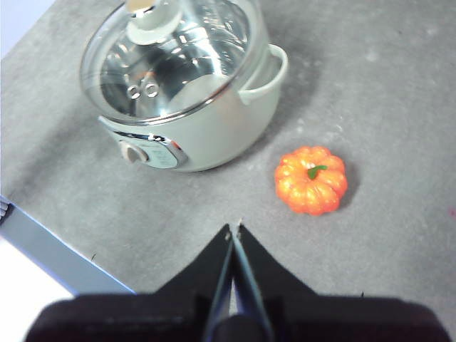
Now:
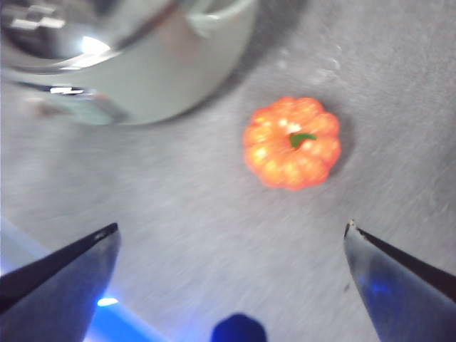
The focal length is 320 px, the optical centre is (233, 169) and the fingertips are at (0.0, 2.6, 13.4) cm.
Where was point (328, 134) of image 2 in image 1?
[336, 169]
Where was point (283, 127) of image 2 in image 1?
[302, 165]
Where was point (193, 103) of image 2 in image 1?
[235, 154]
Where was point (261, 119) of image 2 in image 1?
[286, 160]
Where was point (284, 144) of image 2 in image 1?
[304, 177]
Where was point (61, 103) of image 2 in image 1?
[142, 149]
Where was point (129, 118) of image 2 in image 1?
[189, 163]
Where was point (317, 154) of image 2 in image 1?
[329, 182]
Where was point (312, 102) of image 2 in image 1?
[323, 148]
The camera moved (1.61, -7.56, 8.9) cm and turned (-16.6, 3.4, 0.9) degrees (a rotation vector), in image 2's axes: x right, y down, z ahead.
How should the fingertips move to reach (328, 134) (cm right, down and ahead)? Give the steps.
Match in image 1: (336, 169)
Lens distortion: small
Corrected for the turn = (336, 169) rotated by (16.6, -3.4, -0.9) degrees = (319, 73)
Disparity in y = 73 - 134 = -61 px
Pixels from centre = 73 - 169 = -96 px
Depth = (focal length * move down - pixels from centre * move ahead) / disparity = (320 * (-7.56) - (-96) * 8.9) / (-61) = (-2419.2 - (-854.4)) / (-61) = -1564.8 / (-61) = 25.7 cm
Right of the camera = (x - centre x) * depth / focal length = (328 - 233) * 25.7 / 320 = 7.6 cm
Down from the camera = (y - centre y) * depth / focal length = (134 - 169) * 25.7 / 320 = -2.8 cm
Offset = (right, down, depth) - fingertips = (7.6, -2.8, 25.7) - (0.0, 2.6, 13.4) = (7.6, -5.4, 12.3) cm
Between the fingers? no
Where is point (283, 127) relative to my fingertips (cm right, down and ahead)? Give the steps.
Match in image 1: (302, 165)
Lens distortion: small
Corrected for the turn = (302, 165) rotated by (16.6, -3.4, -0.9) degrees = (284, 69)
Disparity in y = 69 - 127 = -58 px
Pixels from centre = 69 - 169 = -100 px
Depth = (focal length * move down - pixels from centre * move ahead) / disparity = (320 * (-7.56) - (-100) * 8.9) / (-58) = (-2419.2 - (-890)) / (-58) = -1529.2 / (-58) = 26.4 cm
Right of the camera = (x - centre x) * depth / focal length = (283 - 233) * 26.4 / 320 = 4.1 cm
Down from the camera = (y - centre y) * depth / focal length = (127 - 169) * 26.4 / 320 = -3.5 cm
Offset = (right, down, depth) - fingertips = (4.1, -3.5, 26.4) - (0.0, 2.6, 13.4) = (4.1, -6.1, 13.0) cm
Between the fingers? no
